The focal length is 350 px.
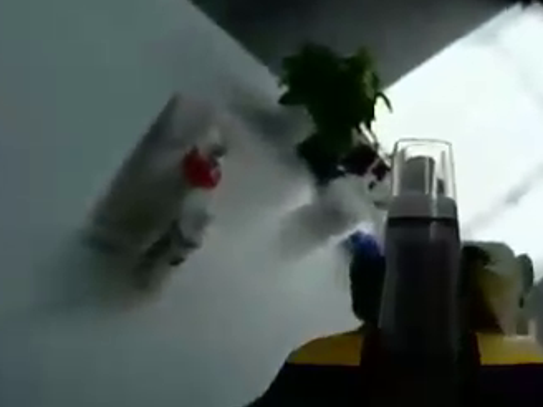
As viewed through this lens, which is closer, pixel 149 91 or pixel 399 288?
pixel 399 288

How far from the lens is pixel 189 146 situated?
0.302 meters

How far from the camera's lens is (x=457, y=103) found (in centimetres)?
211.8

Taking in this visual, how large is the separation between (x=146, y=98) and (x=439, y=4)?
8.598ft

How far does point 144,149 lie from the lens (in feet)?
0.900

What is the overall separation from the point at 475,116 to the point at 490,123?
0.117 m

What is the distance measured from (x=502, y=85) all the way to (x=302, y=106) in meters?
1.793

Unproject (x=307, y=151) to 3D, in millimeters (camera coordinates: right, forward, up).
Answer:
(121, 1194, 178)

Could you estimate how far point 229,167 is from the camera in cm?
69.2

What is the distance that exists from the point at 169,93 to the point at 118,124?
0.701 feet

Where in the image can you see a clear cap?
(419, 174)

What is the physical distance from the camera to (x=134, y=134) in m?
0.492

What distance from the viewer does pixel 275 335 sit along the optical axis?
46.5 centimetres

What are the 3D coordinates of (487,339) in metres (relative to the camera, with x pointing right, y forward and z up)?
(0.059, 0.083, -0.042)

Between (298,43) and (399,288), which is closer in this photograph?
(399,288)

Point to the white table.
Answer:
(27, 321)

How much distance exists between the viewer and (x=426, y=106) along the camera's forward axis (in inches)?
88.17

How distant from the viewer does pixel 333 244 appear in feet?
2.878
